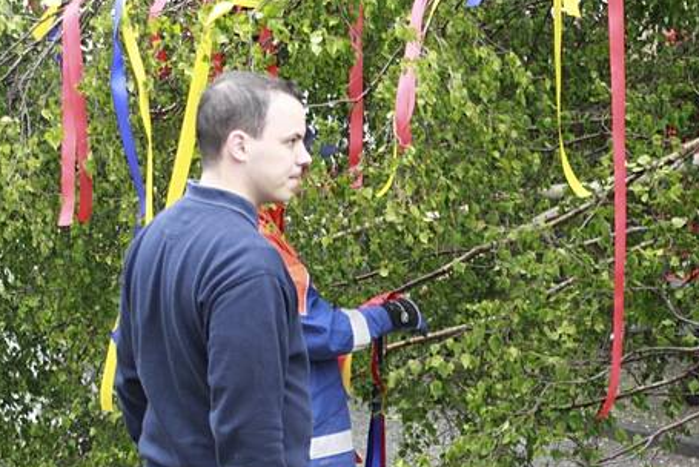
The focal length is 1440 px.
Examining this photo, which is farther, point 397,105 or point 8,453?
point 8,453

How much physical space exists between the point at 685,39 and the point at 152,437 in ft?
8.21

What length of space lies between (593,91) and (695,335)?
898mm

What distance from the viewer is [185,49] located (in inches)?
149

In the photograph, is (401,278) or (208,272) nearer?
(208,272)

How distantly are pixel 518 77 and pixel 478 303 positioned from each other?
30.0 inches

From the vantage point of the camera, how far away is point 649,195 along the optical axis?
3.56 meters

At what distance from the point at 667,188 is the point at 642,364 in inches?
50.7

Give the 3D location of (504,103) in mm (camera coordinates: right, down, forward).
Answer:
(400, -334, 3731)

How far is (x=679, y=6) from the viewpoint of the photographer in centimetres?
454

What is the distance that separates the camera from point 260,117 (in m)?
2.95

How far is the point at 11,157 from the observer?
4.10 metres

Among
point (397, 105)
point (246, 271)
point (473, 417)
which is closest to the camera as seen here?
point (246, 271)

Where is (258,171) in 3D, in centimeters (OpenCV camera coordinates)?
(-19, -13, 296)

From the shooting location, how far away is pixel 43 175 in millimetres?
4195

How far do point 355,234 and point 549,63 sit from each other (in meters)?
1.07

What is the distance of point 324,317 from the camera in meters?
3.76

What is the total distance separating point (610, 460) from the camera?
152 inches

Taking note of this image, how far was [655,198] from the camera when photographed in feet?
11.6

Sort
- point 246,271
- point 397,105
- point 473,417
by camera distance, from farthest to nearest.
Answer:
1. point 473,417
2. point 397,105
3. point 246,271

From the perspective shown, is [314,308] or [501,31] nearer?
[314,308]

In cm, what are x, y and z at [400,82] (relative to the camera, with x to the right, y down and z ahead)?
(11, -34, 326)

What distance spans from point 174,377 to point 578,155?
1.81 m
